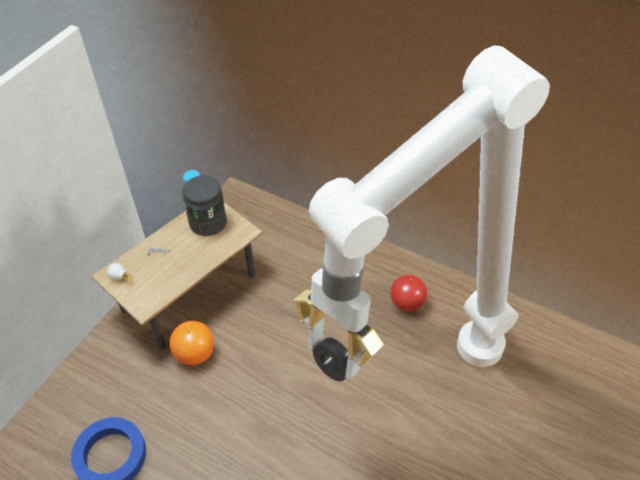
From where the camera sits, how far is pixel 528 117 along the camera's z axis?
29.67 inches

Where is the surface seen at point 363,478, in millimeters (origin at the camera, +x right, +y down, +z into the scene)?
(69, 379, 1115)

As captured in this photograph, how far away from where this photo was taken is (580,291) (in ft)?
6.900

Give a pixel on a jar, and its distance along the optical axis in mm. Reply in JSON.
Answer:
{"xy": [204, 205], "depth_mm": 1218}

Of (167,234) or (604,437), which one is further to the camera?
(167,234)

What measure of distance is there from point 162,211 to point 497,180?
1657mm

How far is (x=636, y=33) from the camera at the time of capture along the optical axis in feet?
9.650

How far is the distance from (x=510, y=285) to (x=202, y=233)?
1169mm

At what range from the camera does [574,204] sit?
2328 mm

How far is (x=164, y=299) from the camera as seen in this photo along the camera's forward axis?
119.5 centimetres

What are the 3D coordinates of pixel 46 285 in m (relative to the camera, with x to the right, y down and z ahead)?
(-0.661, 0.110, 1.698)

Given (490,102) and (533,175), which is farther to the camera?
(533,175)

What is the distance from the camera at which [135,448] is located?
3.695 feet

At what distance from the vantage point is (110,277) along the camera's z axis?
47.60 inches

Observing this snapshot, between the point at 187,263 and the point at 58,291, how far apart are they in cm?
65.9

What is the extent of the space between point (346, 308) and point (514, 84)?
320 mm

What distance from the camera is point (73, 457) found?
111.8 centimetres

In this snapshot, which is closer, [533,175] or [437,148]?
[437,148]
